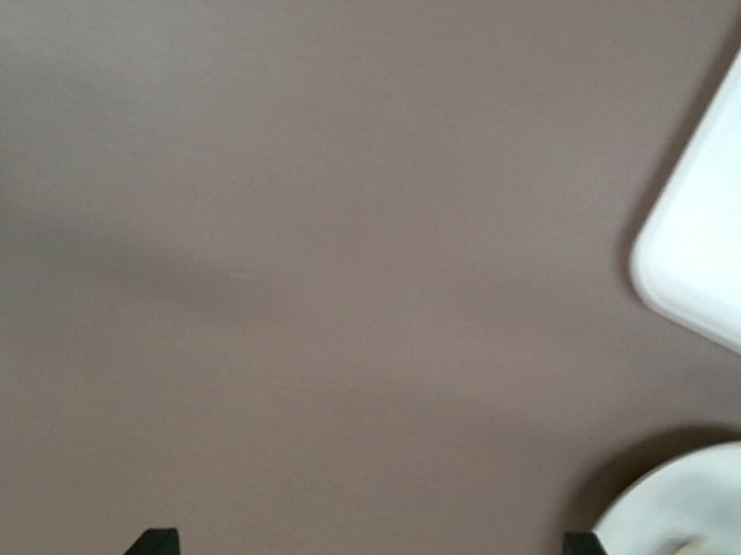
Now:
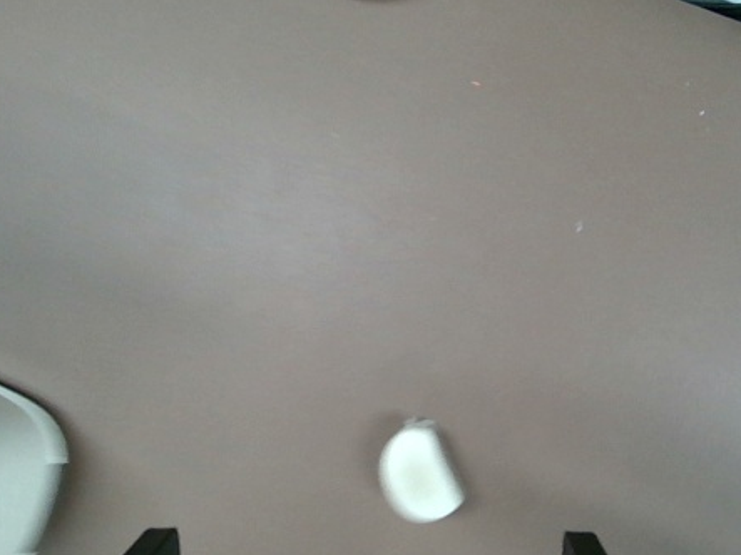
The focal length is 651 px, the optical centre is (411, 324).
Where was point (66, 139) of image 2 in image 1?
out of view
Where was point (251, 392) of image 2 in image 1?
out of view
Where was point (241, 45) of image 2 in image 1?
out of view
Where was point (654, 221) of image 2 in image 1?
out of view
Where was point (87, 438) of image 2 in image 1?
out of view
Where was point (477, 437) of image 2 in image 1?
[100, 68]
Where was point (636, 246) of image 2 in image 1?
out of view
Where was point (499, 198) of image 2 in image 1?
out of view
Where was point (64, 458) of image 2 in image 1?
out of view
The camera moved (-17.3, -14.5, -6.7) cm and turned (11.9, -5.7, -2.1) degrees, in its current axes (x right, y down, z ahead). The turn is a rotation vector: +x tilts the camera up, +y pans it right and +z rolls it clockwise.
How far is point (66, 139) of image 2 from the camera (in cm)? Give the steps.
Same point in image 1: out of view, so can't triangulate
Depth by eye: about 46.3 cm
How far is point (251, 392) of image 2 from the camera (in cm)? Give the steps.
Same point in image 1: out of view, so can't triangulate
Depth by eye: about 46.0 cm
